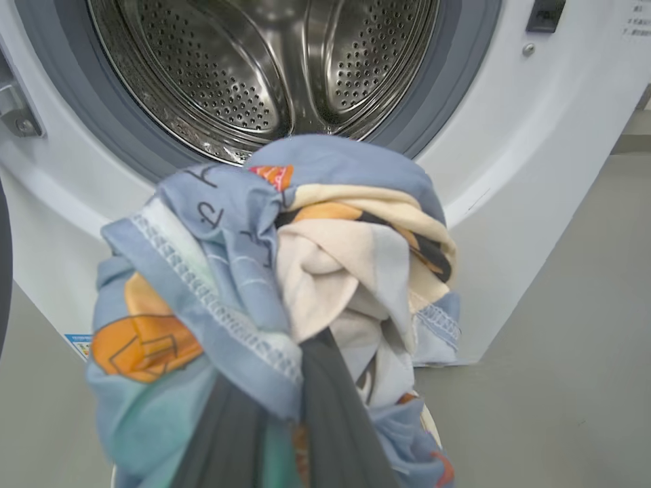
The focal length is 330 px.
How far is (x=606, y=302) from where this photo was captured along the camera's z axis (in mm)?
635

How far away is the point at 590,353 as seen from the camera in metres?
0.553

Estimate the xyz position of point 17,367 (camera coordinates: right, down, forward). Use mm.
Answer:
(-483, 196, 476)

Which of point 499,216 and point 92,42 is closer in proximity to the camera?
point 92,42

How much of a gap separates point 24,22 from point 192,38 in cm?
34.6

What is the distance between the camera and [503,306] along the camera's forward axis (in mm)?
423

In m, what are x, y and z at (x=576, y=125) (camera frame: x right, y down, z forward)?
(0.193, -0.091, 0.268)

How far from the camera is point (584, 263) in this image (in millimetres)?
711

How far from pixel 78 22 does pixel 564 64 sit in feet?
1.132

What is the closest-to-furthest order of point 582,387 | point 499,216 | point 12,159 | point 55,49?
point 55,49 < point 12,159 < point 499,216 < point 582,387

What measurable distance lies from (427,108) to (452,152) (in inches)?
1.90

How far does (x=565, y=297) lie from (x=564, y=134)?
0.478 metres

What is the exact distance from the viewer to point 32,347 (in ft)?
1.653

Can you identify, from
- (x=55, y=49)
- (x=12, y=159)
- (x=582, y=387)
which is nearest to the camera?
(x=55, y=49)

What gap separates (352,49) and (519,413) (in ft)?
1.900

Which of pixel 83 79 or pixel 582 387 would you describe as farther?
pixel 582 387

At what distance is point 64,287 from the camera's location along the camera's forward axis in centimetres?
32.6

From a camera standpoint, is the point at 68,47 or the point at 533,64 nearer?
the point at 68,47

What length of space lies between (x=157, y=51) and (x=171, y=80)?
45mm

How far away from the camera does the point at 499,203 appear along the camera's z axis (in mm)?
313

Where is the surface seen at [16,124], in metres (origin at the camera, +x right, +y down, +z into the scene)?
(-0.231, -0.090, 0.223)

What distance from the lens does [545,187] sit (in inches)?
12.05

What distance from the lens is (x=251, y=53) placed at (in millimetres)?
506
